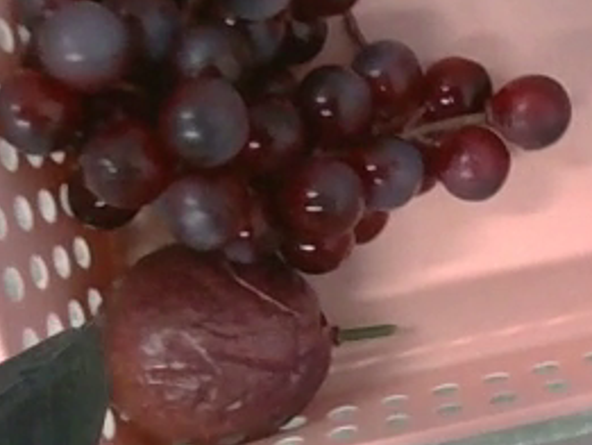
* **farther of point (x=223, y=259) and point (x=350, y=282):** Point (x=350, y=282)
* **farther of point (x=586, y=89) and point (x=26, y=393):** Point (x=586, y=89)
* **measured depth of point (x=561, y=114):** 25.8 cm
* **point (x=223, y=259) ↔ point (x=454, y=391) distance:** 7.6 cm
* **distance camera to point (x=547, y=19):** 28.3 cm
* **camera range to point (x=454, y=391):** 27.4 cm
